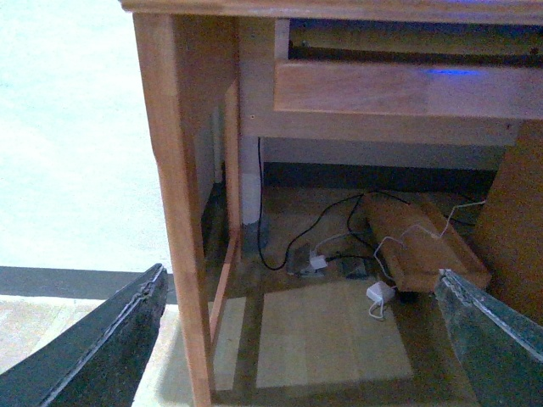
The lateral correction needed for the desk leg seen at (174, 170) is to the left.
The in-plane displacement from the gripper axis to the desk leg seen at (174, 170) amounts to 12.0 centimetres left and 8.7 centimetres down.
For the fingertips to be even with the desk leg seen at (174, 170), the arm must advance 28.3 centimetres.
